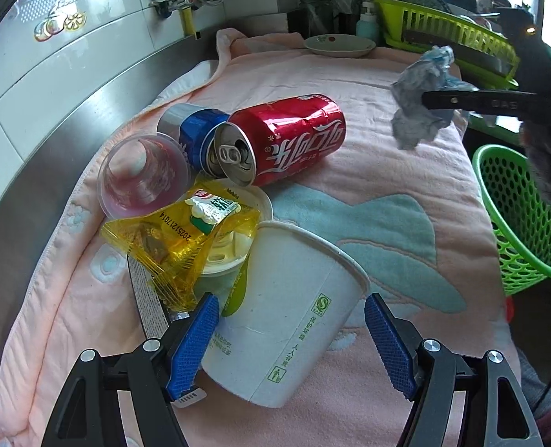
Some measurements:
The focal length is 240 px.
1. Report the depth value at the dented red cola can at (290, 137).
168 mm
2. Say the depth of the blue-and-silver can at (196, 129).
201 mm
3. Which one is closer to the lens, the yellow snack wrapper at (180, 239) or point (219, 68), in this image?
The yellow snack wrapper at (180, 239)
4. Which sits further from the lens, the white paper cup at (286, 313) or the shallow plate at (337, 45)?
The shallow plate
